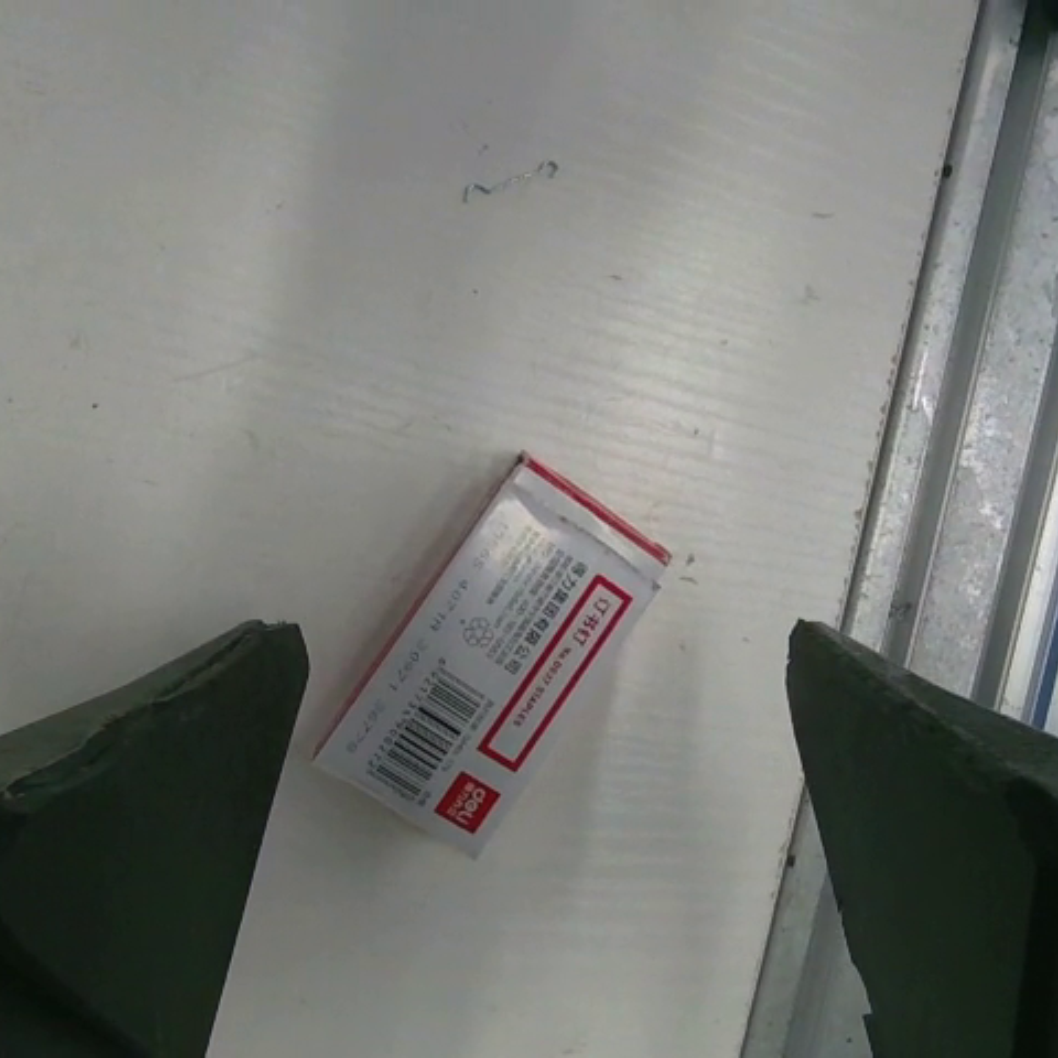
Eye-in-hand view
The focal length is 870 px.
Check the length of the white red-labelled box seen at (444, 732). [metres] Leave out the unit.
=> 0.073
